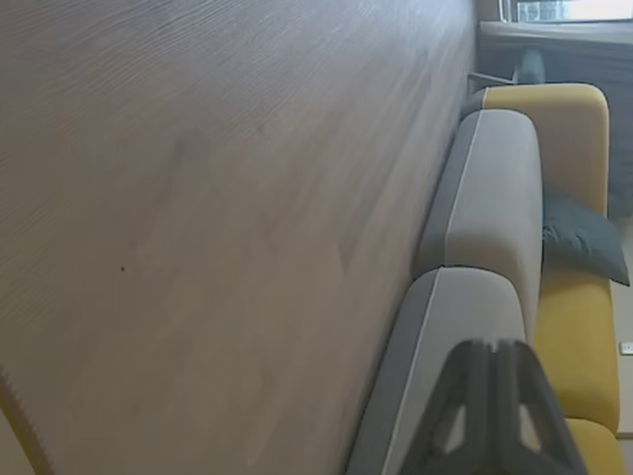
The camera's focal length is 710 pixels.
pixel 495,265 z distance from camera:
2011 mm.
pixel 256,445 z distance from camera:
1148 mm.
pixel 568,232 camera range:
2696 mm.
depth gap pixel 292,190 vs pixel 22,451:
816 mm.
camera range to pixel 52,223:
768 mm.
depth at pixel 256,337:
1168 mm.
